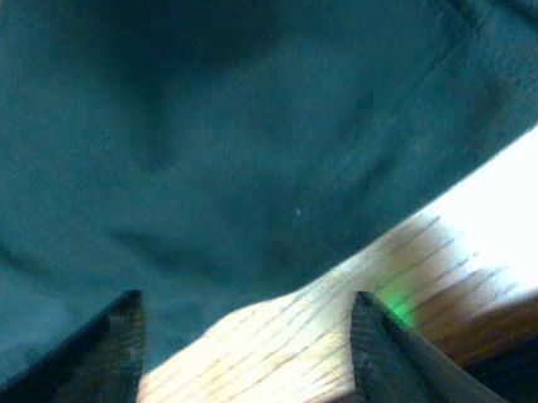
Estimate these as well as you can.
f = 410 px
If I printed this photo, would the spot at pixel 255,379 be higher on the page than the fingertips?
No.
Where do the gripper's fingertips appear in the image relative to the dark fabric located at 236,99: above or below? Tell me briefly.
The gripper's fingertips appear below the dark fabric located at 236,99 in the image.
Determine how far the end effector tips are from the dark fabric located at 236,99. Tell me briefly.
2.5 inches, roughly.
